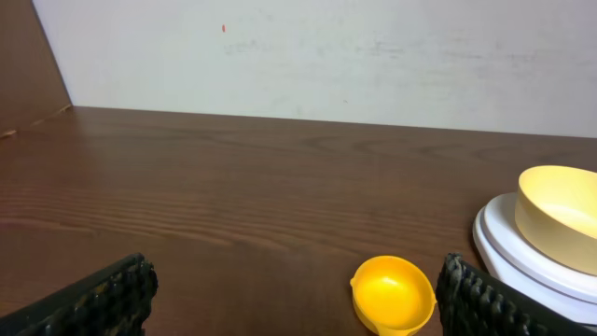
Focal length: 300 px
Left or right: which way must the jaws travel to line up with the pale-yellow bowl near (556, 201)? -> right
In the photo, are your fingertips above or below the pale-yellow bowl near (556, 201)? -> below
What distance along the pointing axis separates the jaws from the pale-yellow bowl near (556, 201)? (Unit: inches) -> 7.7
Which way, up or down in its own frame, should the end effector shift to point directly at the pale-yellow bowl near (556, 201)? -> down
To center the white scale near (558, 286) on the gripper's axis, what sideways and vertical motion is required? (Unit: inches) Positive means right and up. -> (8.5, -5.0)
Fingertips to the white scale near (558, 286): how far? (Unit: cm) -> 27.6
